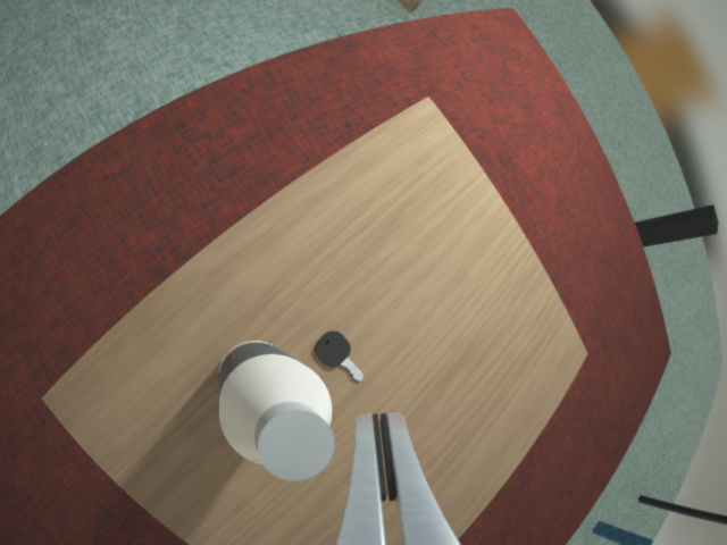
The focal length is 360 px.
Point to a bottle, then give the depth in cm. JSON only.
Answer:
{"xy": [283, 426], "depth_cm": 12.3}

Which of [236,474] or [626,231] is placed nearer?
[236,474]

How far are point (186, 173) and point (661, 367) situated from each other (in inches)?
33.83

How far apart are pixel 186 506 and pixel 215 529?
32 mm

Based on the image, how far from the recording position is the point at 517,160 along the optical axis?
405 millimetres

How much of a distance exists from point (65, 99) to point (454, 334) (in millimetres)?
1417

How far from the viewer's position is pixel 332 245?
30.0cm

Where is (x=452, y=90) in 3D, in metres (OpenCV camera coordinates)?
(0.105, -0.214, 0.377)

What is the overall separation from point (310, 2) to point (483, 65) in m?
1.31

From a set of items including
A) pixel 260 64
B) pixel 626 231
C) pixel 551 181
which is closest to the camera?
pixel 260 64

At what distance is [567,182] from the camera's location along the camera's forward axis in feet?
1.46

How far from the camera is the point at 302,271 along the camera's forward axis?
0.943ft

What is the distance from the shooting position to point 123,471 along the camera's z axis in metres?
0.21

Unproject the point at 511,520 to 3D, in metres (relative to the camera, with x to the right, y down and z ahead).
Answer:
(0.188, 0.314, 0.353)

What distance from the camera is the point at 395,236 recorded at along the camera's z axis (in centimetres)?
32.4

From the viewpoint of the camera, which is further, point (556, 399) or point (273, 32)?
point (273, 32)

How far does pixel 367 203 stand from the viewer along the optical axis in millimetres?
317

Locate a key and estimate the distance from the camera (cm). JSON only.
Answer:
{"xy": [336, 352], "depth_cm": 28.8}

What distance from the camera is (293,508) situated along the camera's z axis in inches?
10.24
